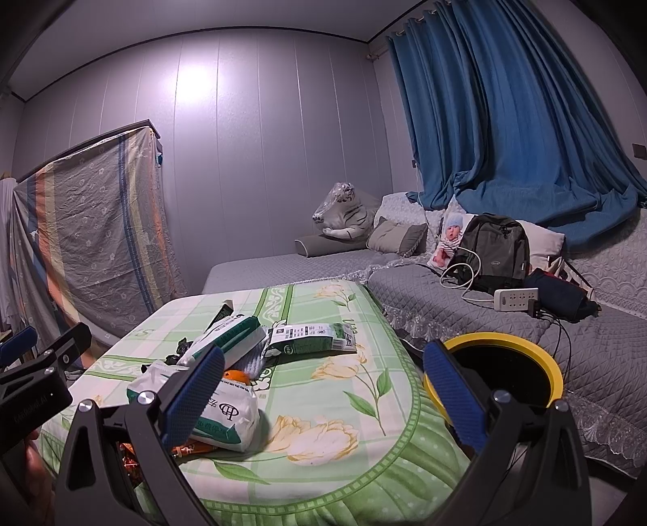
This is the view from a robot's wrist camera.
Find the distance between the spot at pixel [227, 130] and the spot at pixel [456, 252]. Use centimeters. 203
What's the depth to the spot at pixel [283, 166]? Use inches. 82
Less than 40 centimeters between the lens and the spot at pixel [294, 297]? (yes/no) no
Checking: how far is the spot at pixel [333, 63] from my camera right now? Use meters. 1.99
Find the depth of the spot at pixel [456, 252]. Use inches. 46
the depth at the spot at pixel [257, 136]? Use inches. 76
